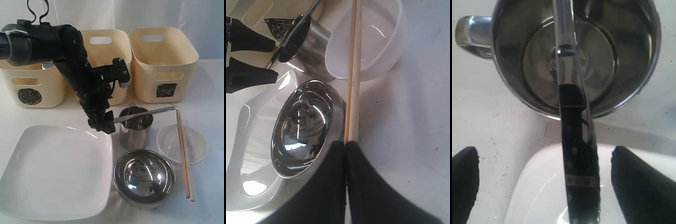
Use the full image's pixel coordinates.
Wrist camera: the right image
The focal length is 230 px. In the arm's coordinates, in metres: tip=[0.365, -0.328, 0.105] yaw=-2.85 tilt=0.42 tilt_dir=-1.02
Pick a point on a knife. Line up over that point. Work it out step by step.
Knife: pixel (576, 140)
Where the gripper would land: (551, 149)
Offset right in the image ≈ 0.016 m
Offset up in the image ≈ 0.014 m
Image right, in the arm's axes = (cos(yaw), sin(yaw)) = (cos(-2.85), sin(-2.85)) = (-0.958, -0.287)
Image up, in the arm's axes = (-sin(yaw), cos(yaw)) = (0.287, -0.958)
Move = offset right × image right + offset up × image up = 0.016 × (-0.958, -0.287) + 0.014 × (0.287, -0.958) = (-0.011, -0.018) m
New position = tip + move = (0.365, -0.328) + (-0.011, -0.018) = (0.354, -0.346) m
Distance to move = √((-0.011)² + (-0.018)²) = 0.021 m
Lined up before the move (within 0.02 m)? 0.021 ≥ 0.02, so no
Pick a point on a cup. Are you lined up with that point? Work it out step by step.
Cup: pixel (534, 60)
Where the gripper would land: (551, 149)
Offset right in the image ≈ -0.016 m
Offset up in the image ≈ 0.068 m
Image right, in the arm's axes = (cos(yaw), sin(yaw)) = (cos(-2.85), sin(-2.85)) = (-0.958, -0.287)
Image up, in the arm's axes = (-sin(yaw), cos(yaw)) = (0.287, -0.958)
Move = offset right × image right + offset up × image up = -0.016 × (-0.958, -0.287) + 0.068 × (0.287, -0.958) = (0.035, -0.061) m
New position = tip + move = (0.365, -0.328) + (0.035, -0.061) = (0.400, -0.389) m
Distance to move = √(0.035² + (-0.061)²) = 0.070 m
Lined up (within 0.02 m)? 0.070 ≥ 0.02, so no
